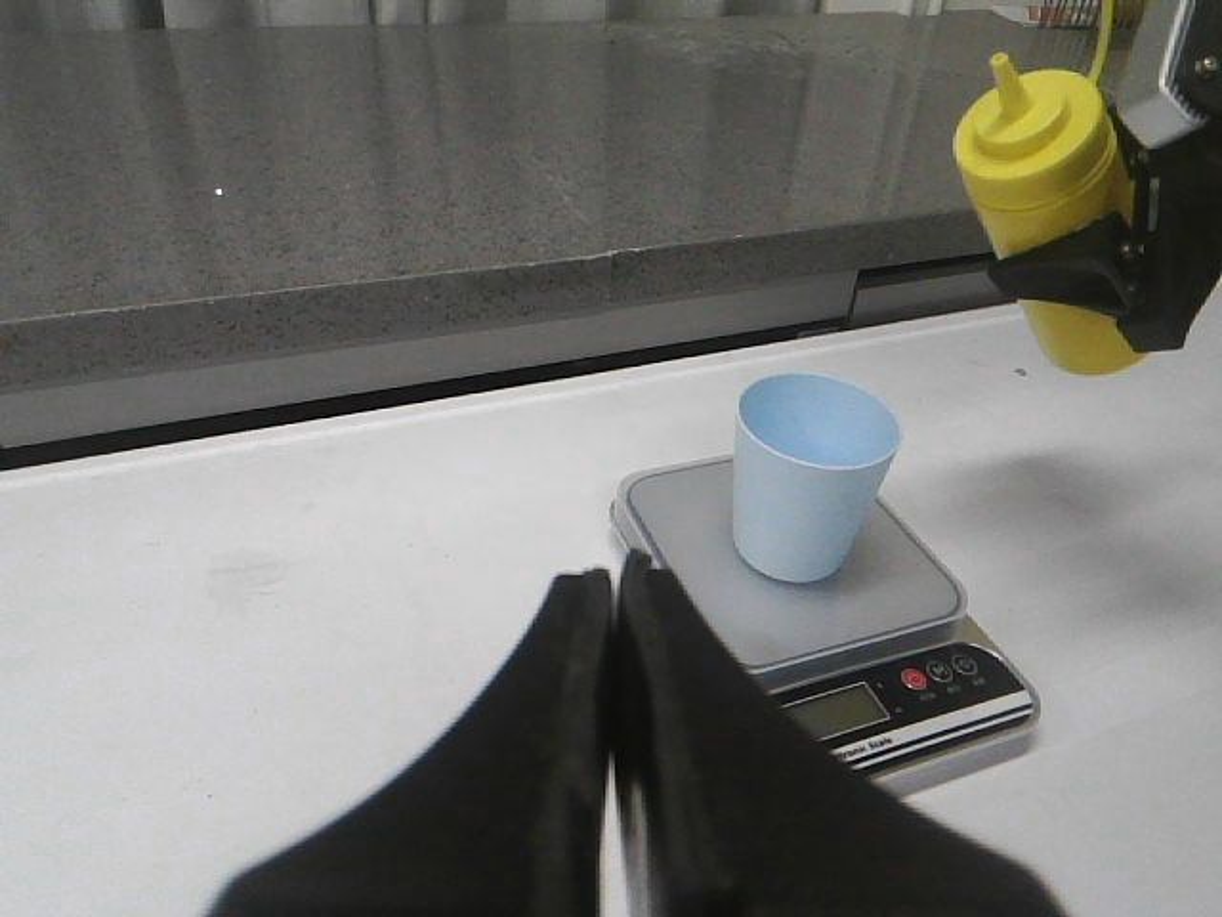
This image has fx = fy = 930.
**Question:** Reading the photo left to right like a line of English text, do you come to the cup at (816,440) after or before the photo's centre?
**Answer:** After

**Question:** If this photo were flipped top-to-bottom, would the cup at (816,440) be to the left or right of the bottle at (1037,151)?
**Answer:** Left

**Question:** When handing tools across in bottom-to-top image order, which of the cup at (816,440) or the bottle at (1037,151) passes over first?
**Answer:** The cup

